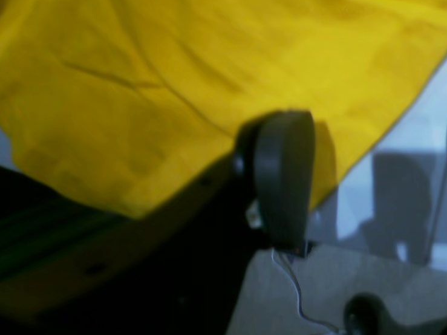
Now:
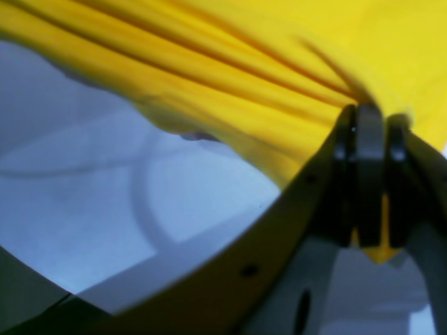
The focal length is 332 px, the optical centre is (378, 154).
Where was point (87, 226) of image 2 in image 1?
out of view
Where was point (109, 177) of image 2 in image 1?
out of view
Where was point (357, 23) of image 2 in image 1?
out of view
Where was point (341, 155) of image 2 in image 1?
on the gripper
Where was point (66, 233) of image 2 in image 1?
out of view
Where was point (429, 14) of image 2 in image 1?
out of view
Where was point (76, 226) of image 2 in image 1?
out of view
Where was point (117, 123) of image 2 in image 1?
out of view
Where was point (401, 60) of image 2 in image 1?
out of view
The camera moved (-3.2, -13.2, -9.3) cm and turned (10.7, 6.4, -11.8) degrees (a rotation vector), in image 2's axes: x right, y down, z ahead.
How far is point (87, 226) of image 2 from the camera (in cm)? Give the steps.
Match in image 1: out of view, so can't triangulate
Depth by eye: about 24.1 cm
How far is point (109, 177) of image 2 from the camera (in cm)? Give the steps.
Match in image 1: out of view, so can't triangulate
Depth by eye: about 23.7 cm
